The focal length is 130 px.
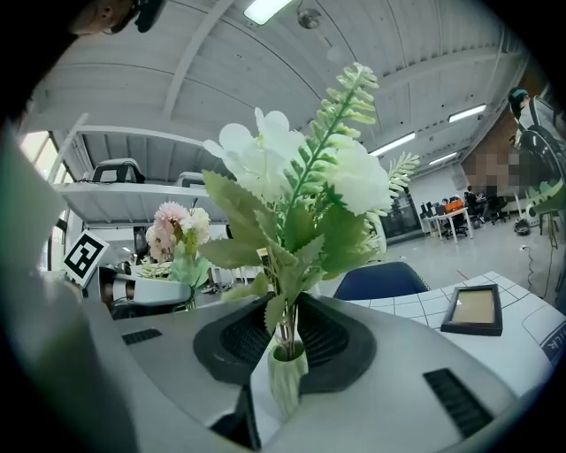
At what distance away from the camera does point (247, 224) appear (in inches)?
3.77

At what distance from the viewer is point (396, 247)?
377.2cm

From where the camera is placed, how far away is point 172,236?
0.562 ft

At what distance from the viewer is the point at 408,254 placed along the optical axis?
305.0 centimetres

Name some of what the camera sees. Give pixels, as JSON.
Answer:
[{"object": "pale green vase", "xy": [286, 376]}]

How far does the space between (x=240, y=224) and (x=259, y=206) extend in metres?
0.019

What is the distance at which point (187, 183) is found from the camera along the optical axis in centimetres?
81.5

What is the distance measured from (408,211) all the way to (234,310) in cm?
625.4

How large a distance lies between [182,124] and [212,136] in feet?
1.639

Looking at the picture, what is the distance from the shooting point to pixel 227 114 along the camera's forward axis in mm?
1448

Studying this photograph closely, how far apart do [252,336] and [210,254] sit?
2.64 inches

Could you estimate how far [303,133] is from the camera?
204.1 cm

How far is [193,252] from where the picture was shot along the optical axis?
17.0 cm

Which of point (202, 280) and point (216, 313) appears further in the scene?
point (202, 280)

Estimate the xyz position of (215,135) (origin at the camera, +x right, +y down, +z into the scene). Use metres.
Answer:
(-1.106, -1.442, 1.708)

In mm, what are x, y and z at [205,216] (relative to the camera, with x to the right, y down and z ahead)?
(-132, -18, 200)

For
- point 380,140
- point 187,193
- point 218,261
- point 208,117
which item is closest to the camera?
point 218,261

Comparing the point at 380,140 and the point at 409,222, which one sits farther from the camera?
the point at 409,222
